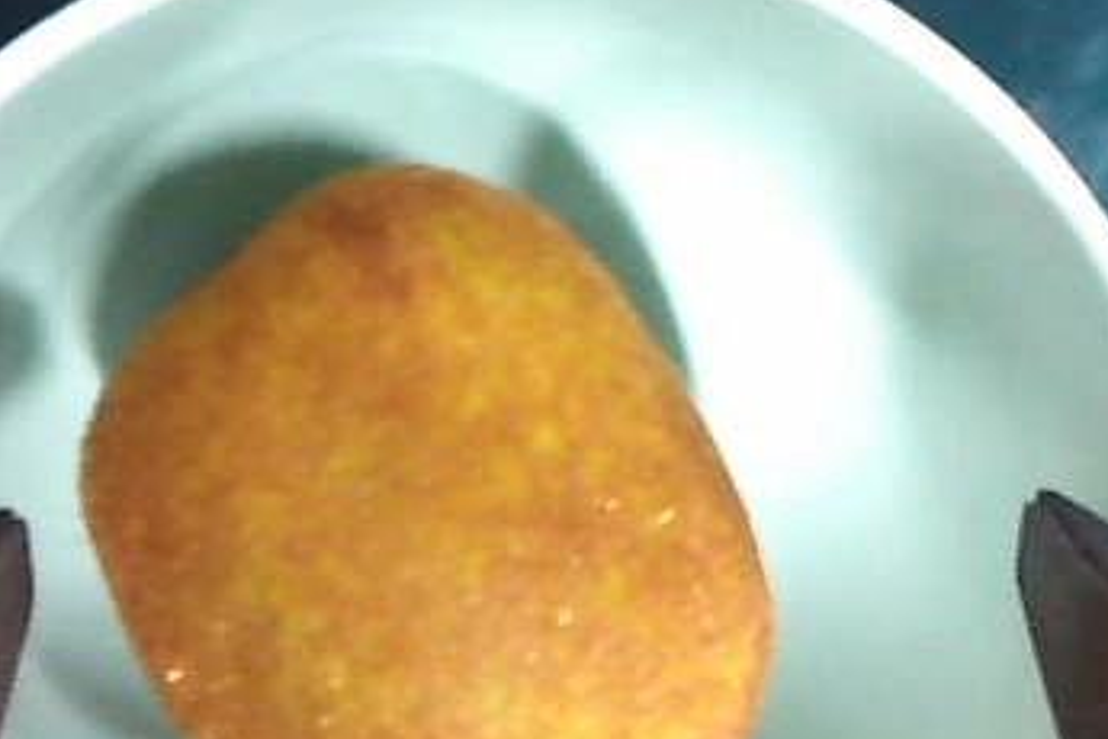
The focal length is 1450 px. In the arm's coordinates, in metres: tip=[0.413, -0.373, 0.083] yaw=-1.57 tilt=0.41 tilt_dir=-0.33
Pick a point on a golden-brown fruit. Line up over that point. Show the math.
Golden-brown fruit: pixel (419, 525)
Where the gripper would land: (541, 539)
Offset right in the image ≈ -0.010 m
Offset up in the image ≈ 0.001 m
Image right, in the arm's axes = (cos(yaw), sin(yaw)) = (cos(-1.57), sin(-1.57)) = (0.001, -1.000)
Image up, in the arm's axes = (-sin(yaw), cos(yaw)) = (1.000, 0.001)
Move = offset right × image right + offset up × image up = -0.010 × (0.001, -1.000) + 0.001 × (1.000, 0.001) = (0.001, 0.010) m
New position = tip + move = (0.413, -0.373) + (0.001, 0.010) = (0.414, -0.363) m
Length of the move = √(0.001² + 0.010²) = 0.010 m
Lined up before moving (within 0.02 m)? 0.010 < 0.02, so yes
